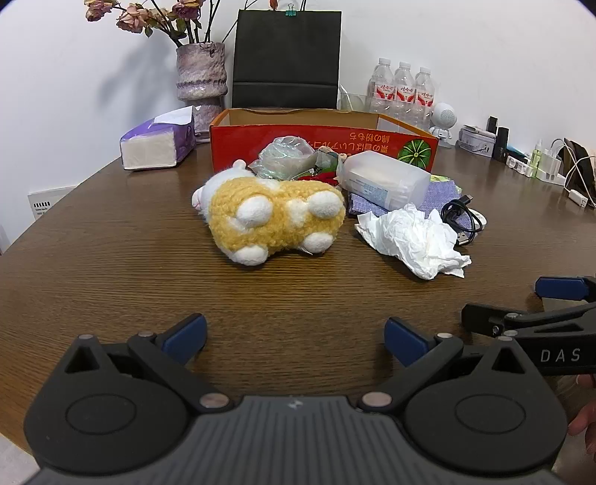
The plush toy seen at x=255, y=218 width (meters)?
0.063

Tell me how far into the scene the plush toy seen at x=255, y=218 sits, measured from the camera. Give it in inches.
7.0

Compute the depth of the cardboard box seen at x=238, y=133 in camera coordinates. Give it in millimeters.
324

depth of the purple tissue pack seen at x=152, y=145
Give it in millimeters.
376

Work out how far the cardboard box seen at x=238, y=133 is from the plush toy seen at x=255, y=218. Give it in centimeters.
19.8

